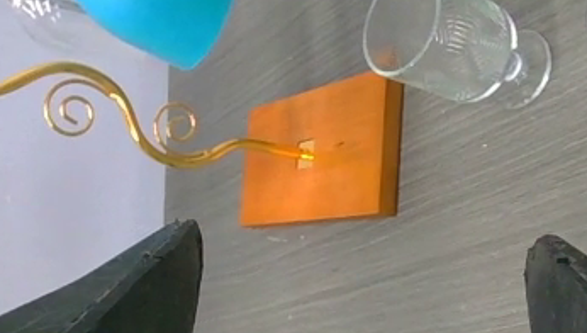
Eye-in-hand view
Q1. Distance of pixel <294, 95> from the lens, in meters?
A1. Around 0.730 m.

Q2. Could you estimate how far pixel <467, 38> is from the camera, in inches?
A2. Maybe 16.7 in.

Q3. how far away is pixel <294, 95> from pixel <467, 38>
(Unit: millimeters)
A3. ~321 mm

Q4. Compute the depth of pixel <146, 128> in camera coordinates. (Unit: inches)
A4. Looks like 40.8 in.

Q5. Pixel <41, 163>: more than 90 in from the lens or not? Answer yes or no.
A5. no

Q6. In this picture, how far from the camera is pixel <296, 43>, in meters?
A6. The camera is 0.746 m from pixel <296, 43>.

